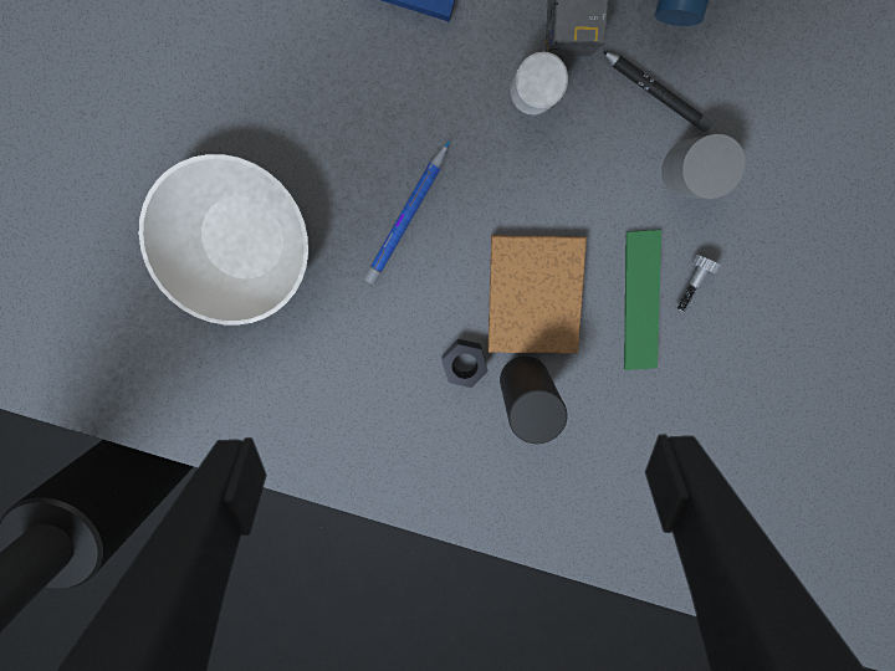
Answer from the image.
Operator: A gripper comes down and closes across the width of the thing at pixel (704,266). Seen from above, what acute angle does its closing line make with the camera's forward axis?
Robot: About 66°.
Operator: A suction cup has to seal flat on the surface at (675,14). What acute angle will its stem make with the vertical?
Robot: About 88°.
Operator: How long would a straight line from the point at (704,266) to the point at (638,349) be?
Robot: About 79 millimeters.
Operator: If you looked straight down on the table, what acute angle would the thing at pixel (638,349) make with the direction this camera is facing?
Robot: About 6°.
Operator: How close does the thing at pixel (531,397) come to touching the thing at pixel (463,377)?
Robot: About 13 millimeters.
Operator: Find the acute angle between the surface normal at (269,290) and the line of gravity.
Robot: About 50°.
